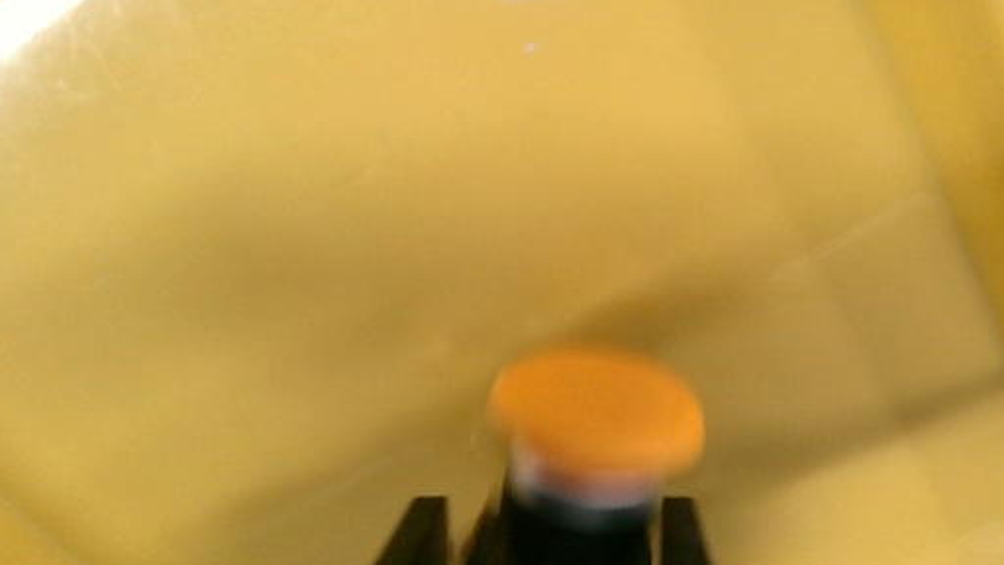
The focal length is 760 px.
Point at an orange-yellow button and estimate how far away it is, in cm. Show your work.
Location: (591, 458)
Endpoints: (490, 407), (700, 412)
Size in the image = √((700 − 490)² + (412 − 407)²) = 210 px
Real size ≈ 3.9 cm
Distance from the camera = focal length × real size ÷ size in the image = 760 × 3.9 ÷ 210 = 14.1 cm
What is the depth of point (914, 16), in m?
0.138
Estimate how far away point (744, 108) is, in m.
0.147
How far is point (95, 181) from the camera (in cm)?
14.5
